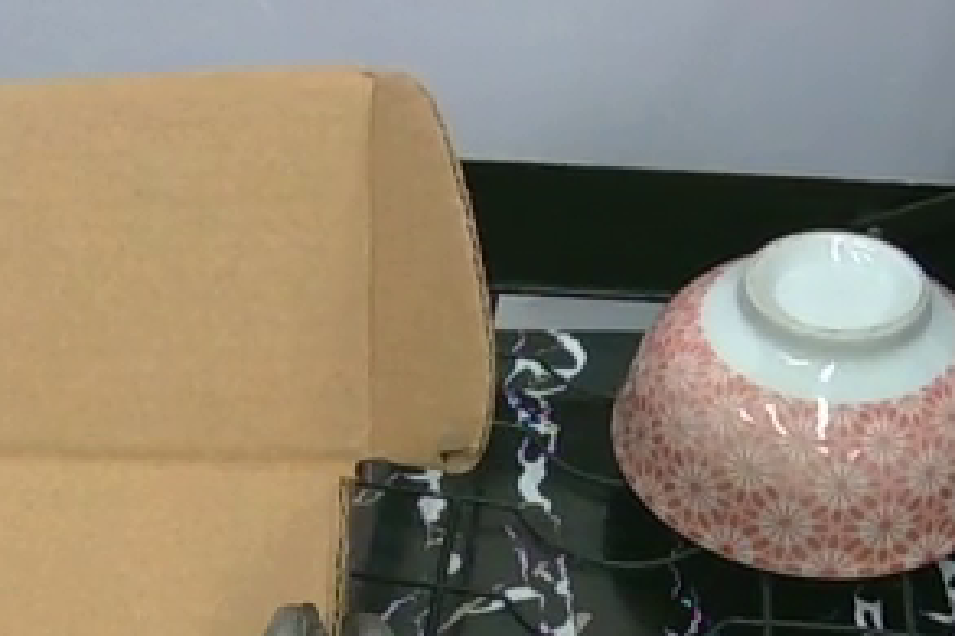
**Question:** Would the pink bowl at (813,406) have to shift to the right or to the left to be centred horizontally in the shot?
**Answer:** left

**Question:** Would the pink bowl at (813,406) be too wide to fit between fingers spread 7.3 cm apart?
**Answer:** yes

